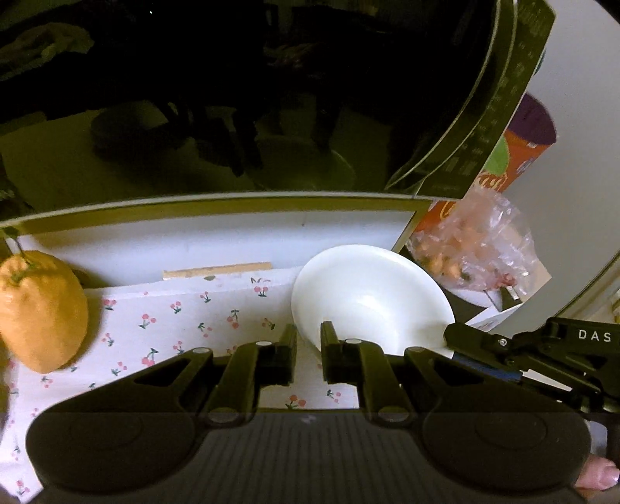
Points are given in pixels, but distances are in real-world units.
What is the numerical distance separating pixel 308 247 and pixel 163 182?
19.0cm

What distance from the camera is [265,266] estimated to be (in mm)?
302

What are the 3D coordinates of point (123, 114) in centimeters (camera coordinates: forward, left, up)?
(11.2, 9.6, 7.8)

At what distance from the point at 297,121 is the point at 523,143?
0.43 meters

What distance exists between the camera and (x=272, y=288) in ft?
0.94

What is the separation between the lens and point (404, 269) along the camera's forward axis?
8.21 inches

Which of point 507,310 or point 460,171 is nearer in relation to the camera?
point 460,171

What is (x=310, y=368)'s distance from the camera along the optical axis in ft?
0.79

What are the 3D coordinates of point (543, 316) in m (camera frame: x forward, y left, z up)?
(0.484, -0.526, -0.114)

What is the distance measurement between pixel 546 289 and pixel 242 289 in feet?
2.03

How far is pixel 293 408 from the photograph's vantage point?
0.707ft

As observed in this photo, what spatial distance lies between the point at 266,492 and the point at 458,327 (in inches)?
6.17

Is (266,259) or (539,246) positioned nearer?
(266,259)

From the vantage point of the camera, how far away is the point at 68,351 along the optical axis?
160 mm

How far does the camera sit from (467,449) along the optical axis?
0.141 feet

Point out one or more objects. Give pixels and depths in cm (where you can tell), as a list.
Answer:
- cherry-print cloth (174, 322): 23.3 cm
- black glass-fronted oven (233, 97)
- large yellow citrus fruit (43, 310)
- white bowl (368, 295): 21.7 cm

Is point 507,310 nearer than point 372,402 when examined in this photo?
No

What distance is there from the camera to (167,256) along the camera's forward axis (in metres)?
0.26
